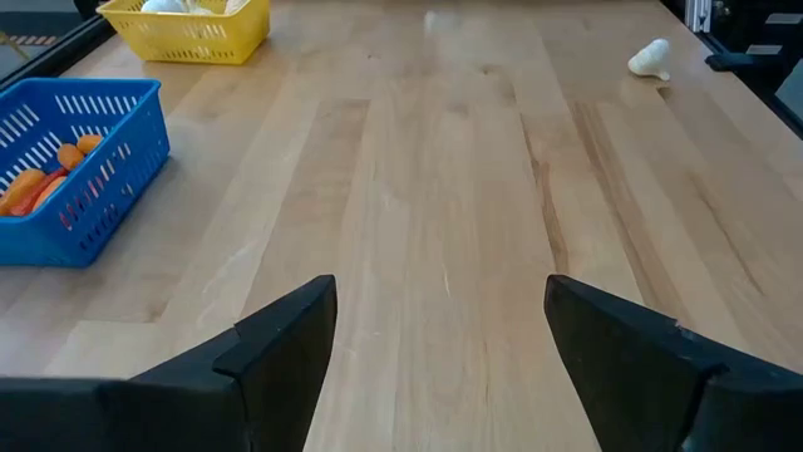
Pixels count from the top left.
Q: Given the gripper's current pointing direction, how far ahead of the fingertips is the garlic bulb seen at (648,62)?
a: 34.4 centimetres
b: 17.0 centimetres
c: 70.0 centimetres
A: a
Q: Before grasping the garlic bulb seen at (648,62), does the gripper need to go left?
a: No
b: Yes
A: a
Q: In the wrist-mounted camera's picture, how far above or below the tool's aim does the garlic bulb seen at (648,62) appear?
a: 7.6 centimetres down
b: 7.6 centimetres up
A: b
